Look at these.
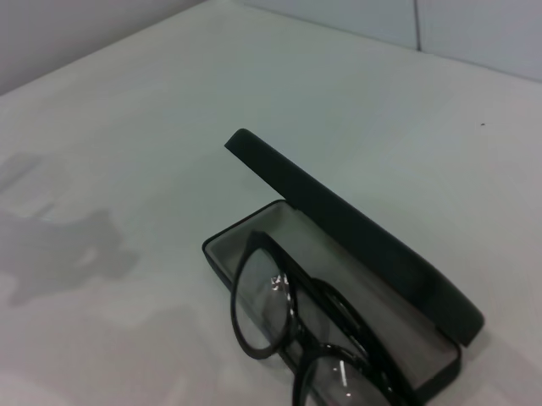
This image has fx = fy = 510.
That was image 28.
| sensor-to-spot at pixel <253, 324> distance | 29.2cm |
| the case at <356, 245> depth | 23.5cm |
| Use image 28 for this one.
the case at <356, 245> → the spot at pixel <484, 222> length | 13.1cm |
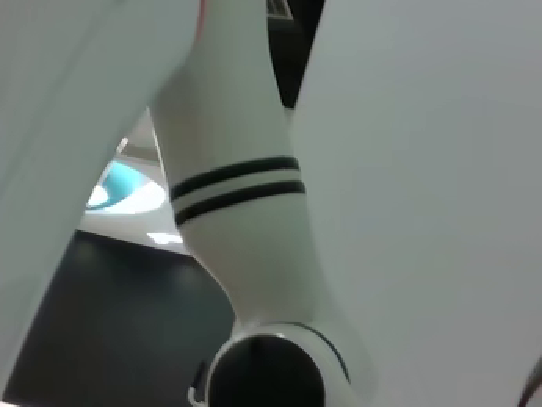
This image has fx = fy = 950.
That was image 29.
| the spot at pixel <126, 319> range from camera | 407.3cm |
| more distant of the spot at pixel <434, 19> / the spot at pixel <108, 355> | the spot at pixel <108, 355> |
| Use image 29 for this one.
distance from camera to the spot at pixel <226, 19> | 44.3cm |
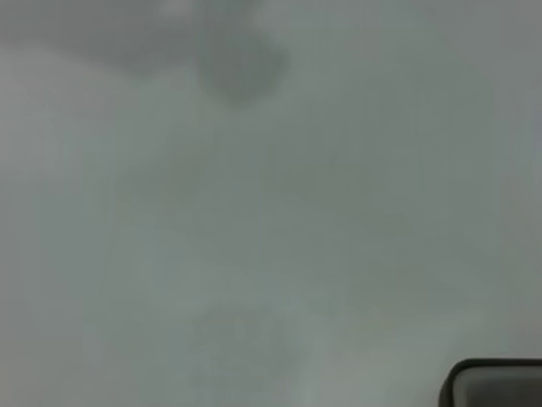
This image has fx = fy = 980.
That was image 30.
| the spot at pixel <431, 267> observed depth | 28.3cm |
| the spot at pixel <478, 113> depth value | 31.0cm |
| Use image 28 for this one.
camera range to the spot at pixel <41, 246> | 40.6cm |
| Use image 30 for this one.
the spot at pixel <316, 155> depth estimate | 29.8cm |
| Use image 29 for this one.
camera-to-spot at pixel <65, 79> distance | 29.1cm |
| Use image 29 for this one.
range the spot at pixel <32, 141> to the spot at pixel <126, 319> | 386.4cm |
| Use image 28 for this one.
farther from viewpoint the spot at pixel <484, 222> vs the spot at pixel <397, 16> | the spot at pixel <397, 16> |
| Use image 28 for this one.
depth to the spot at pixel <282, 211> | 35.1cm |
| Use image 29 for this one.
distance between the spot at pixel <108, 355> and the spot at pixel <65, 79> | 387.0cm |
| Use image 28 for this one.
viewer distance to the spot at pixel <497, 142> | 38.0cm |
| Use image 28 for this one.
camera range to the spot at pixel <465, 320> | 23.6cm |
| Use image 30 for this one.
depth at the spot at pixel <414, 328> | 27.3cm |
